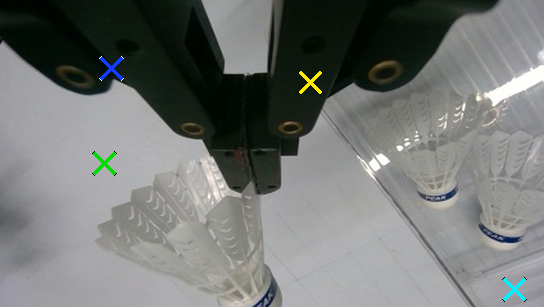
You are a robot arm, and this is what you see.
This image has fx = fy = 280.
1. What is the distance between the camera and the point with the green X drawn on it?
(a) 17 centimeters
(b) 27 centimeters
b
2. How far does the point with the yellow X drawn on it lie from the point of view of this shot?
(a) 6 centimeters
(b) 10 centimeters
a
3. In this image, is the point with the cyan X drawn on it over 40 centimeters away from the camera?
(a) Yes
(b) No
b
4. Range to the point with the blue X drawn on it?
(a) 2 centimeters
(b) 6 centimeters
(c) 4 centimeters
b
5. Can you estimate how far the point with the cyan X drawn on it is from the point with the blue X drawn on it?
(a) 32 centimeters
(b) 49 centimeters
a
